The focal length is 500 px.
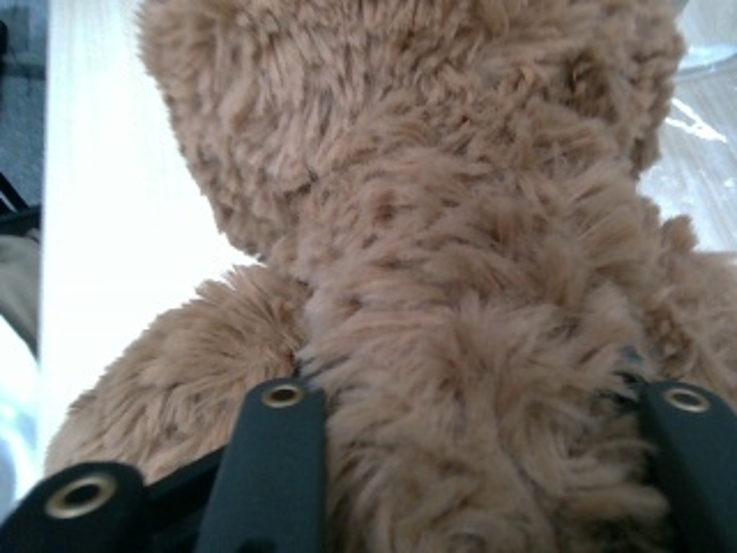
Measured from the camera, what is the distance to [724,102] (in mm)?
216

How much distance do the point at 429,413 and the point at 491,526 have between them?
1.7 centimetres

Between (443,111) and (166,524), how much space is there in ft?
0.254

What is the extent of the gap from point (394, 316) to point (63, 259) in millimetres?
177

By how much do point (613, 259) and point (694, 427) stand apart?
32 mm

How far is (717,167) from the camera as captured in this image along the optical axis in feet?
0.667

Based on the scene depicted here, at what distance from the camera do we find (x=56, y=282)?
20.2cm

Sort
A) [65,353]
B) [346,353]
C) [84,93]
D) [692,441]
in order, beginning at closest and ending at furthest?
[692,441], [346,353], [65,353], [84,93]

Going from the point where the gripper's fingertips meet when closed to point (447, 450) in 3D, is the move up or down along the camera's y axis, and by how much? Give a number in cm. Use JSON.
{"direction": "down", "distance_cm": 1.7}

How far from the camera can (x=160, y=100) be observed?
235mm

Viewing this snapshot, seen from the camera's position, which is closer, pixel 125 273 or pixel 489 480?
pixel 489 480

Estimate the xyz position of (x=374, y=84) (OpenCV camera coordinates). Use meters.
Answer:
(0.001, -0.036, 0.092)

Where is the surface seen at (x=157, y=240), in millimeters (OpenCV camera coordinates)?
(-84, -14, 207)

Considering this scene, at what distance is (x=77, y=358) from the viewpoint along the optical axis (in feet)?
0.620

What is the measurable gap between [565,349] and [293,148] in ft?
0.200

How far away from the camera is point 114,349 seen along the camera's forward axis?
0.622 ft

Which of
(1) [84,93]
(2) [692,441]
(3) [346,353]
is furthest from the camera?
(1) [84,93]

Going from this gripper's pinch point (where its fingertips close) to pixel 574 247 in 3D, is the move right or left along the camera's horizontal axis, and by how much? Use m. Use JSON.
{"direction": "right", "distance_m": 0.019}

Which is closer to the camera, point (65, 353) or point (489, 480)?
point (489, 480)

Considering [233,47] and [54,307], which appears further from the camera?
[54,307]

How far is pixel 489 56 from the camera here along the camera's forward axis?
0.294 feet

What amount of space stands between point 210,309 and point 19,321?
8.94 inches

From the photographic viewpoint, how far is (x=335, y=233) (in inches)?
3.66

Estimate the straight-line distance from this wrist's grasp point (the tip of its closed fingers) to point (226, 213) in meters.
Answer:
0.055

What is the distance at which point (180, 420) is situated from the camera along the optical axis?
89mm

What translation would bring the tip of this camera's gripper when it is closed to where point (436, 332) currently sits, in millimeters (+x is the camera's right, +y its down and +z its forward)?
(-6, 2, -33)

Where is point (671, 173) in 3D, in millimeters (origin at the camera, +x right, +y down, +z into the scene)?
(129, -44, 203)
